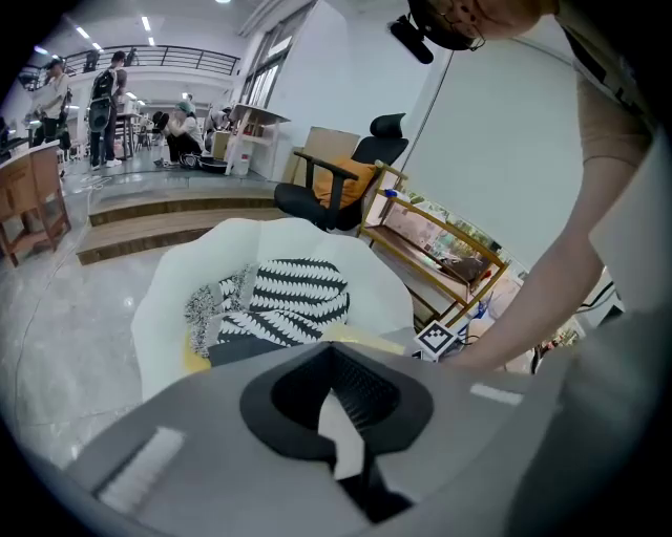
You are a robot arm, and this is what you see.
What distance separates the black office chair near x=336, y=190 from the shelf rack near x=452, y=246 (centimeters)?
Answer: 84.9 centimeters.
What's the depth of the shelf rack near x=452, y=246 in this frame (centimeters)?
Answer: 92.5 centimeters.
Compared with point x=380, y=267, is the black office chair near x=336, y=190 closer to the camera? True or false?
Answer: False.
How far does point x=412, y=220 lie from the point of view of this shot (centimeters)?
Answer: 101.2 centimeters.
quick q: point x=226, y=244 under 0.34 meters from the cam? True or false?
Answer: False.
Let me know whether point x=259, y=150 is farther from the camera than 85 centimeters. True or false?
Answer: True.
